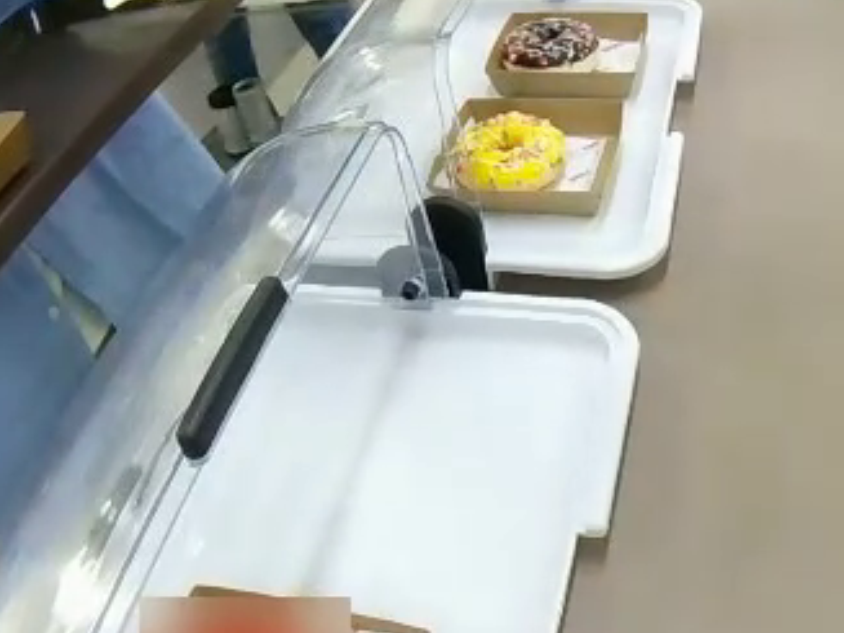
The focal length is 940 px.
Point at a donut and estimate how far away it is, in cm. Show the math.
Pixel: (548, 42)
Opposite edges: (504, 42), (597, 42)
Apparent size = 597 - 504 = 93 px
Physical size: about 8.9 cm
Distance = focal length * physical size / apparent size = 940 * 8.9 / 93 = 90.0 cm
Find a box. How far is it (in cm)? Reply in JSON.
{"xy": [618, 24], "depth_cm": 89.3}
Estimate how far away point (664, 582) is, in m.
0.507
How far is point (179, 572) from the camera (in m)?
0.530
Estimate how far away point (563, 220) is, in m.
0.709
